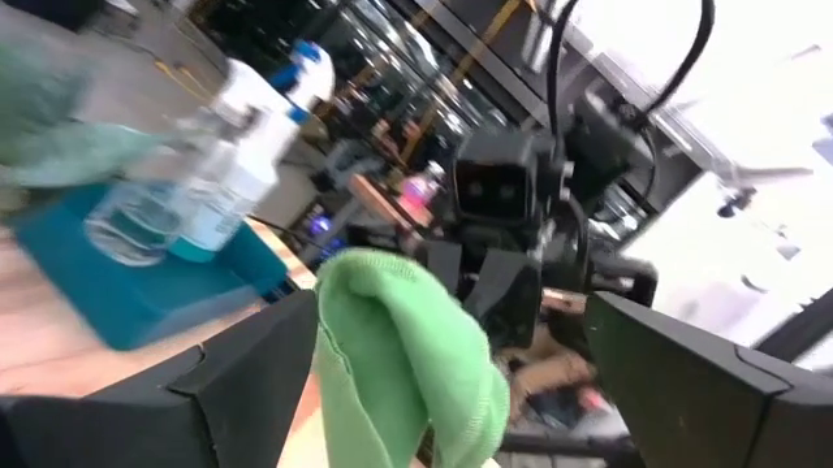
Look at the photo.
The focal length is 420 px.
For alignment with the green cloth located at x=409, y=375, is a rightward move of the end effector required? No
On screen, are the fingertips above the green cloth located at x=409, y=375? Yes
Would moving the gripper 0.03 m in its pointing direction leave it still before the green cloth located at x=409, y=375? No
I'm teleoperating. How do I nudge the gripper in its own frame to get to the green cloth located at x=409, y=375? 0.013 m to the left, 0.030 m down, 0.013 m forward
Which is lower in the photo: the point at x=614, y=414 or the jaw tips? The point at x=614, y=414
